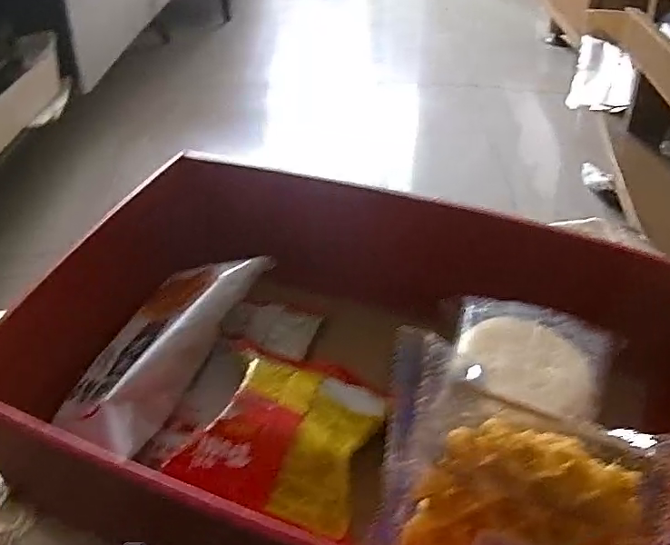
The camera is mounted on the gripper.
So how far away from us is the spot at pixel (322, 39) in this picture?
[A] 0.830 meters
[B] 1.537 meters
[B]
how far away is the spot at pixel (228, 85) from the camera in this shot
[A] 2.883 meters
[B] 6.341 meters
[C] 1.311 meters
[C]
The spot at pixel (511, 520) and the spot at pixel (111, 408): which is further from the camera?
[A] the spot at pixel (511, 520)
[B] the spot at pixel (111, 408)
[B]
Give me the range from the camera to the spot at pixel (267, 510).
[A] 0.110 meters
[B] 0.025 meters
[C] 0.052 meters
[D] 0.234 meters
[D]
